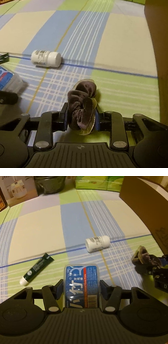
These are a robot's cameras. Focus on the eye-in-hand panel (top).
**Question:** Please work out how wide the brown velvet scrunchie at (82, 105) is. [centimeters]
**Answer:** ~2.8 cm

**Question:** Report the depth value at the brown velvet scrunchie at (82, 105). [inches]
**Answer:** ~5.0 in

